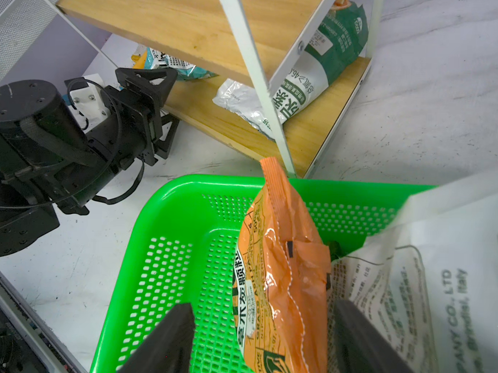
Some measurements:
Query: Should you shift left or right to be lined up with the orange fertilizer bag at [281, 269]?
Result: I'm going with right.
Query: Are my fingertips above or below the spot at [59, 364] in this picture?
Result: In the picture, the fingertips are above the spot at [59, 364].
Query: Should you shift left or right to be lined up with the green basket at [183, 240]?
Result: I'm going with left.
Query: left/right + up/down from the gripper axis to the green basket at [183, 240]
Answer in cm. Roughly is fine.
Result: The alignment correction needed for the green basket at [183, 240] in gripper coordinates is 10 cm to the left and 12 cm down.
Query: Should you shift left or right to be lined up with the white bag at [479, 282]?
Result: I'm going with right.
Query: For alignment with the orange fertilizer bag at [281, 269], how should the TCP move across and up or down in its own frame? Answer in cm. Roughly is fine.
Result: The gripper should go 1 cm to the right and 3 cm down.
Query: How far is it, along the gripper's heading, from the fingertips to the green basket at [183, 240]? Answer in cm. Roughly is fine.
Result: The green basket at [183, 240]: 19 cm.
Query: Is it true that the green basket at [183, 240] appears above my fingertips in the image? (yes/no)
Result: Yes.
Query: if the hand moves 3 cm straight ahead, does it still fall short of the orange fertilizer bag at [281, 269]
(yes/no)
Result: Yes
